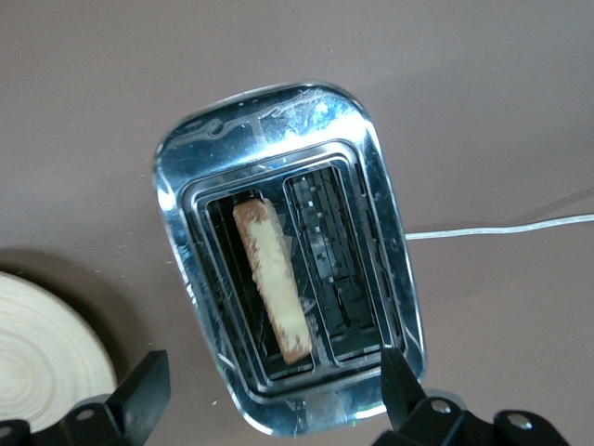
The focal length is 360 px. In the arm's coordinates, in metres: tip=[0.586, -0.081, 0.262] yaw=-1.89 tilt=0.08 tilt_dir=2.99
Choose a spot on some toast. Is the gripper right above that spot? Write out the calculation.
Toast: at (285, 302)
Where the gripper would land: (279, 306)
Gap right in the picture ≈ 0.003 m
Gap up in the picture ≈ 0.002 m
Picture right, in the arm's axes = (cos(yaw), sin(yaw)) = (cos(-1.89), sin(-1.89)) = (-0.314, -0.949)
Picture up, in the arm's axes = (-sin(yaw), cos(yaw)) = (0.949, -0.314)
Move = gap right × picture right + gap up × picture up = 0.003 × (-0.314, -0.949) + 0.002 × (0.949, -0.314) = (0.001, -0.003) m
Goal = tip + move = (0.586, -0.081) + (0.001, -0.003) = (0.587, -0.084) m
Distance to move = √(0.001² + (-0.003)²) = 0.003 m
Lined up (within 0.02 m)? 0.003 < 0.02, so yes
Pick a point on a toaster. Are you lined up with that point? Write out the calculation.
Toaster: at (278, 130)
Where the gripper would land: (279, 306)
Gap right in the picture ≈ 0.000 m
Gap up in the picture ≈ 0.105 m
Picture right, in the arm's axes = (cos(yaw), sin(yaw)) = (cos(-1.89), sin(-1.89)) = (-0.314, -0.949)
Picture up, in the arm's axes = (-sin(yaw), cos(yaw)) = (0.949, -0.314)
Move = gap right × picture right + gap up × picture up = 0.000 × (-0.314, -0.949) + 0.105 × (0.949, -0.314) = (0.100, -0.033) m
Goal = tip + move = (0.586, -0.081) + (0.100, -0.033) = (0.686, -0.114) m
Distance to move = √(0.100² + (-0.033)²) = 0.105 m
Lined up (within 0.02 m)? 0.105 ≥ 0.02, so no
